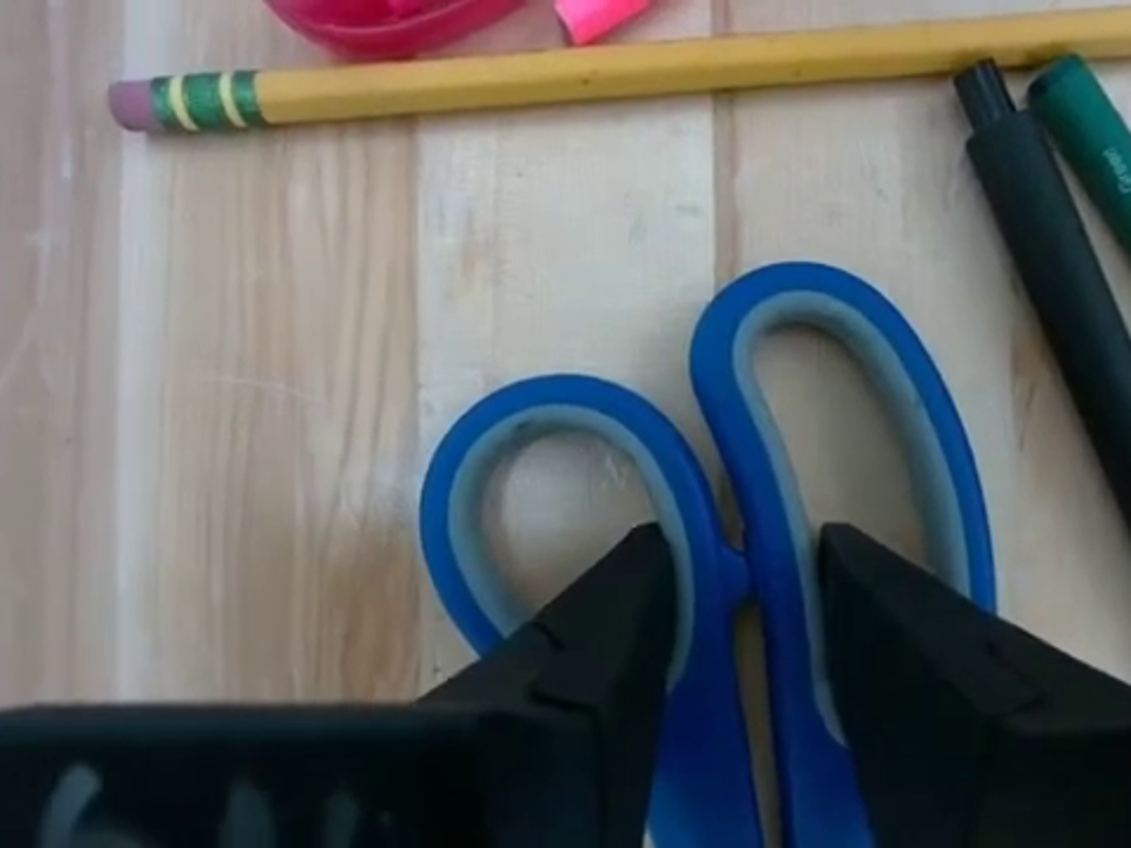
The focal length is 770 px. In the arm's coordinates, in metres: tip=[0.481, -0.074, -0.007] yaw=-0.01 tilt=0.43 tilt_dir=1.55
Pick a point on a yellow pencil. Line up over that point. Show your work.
Yellow pencil: at (236, 97)
Going straight down, the gripper lands at: (749, 564)
Offset right in the image ≈ -0.070 m
Offset up in the image ≈ 0.063 m
Image right, in the arm's axes = (cos(yaw), sin(yaw)) = (cos(-0.01), sin(-0.01)) = (1.000, -0.010)
Image up, in the arm's axes = (-sin(yaw), cos(yaw)) = (0.010, 1.000)
Move = offset right × image right + offset up × image up = -0.070 × (1.000, -0.010) + 0.063 × (0.010, 1.000) = (-0.069, 0.064) m
Target = tip + move = (0.481, -0.074) + (-0.069, 0.064) = (0.412, -0.010) m
Distance to move = √((-0.069)² + 0.064²) = 0.094 m
Lined up before moving (within 0.02 m)? 0.094 ≥ 0.02, so no
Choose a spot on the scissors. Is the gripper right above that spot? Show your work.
Scissors: at (797, 293)
Going straight down, the gripper lands at: (749, 564)
Offset right in the image ≈ 0.005 m
Offset up in the image ≈ 0.036 m
Image right, in the arm's axes = (cos(yaw), sin(yaw)) = (cos(-0.01), sin(-0.01)) = (1.000, -0.010)
Image up, in the arm's axes = (-sin(yaw), cos(yaw)) = (0.010, 1.000)
Move = offset right × image right + offset up × image up = 0.005 × (1.000, -0.010) + 0.036 × (0.010, 1.000) = (0.005, 0.036) m
Target = tip + move = (0.481, -0.074) + (0.005, 0.036) = (0.486, -0.038) m
Distance to move = √(0.005² + 0.036²) = 0.036 m
Lined up (within 0.02 m)? 0.036 ≥ 0.02, so no
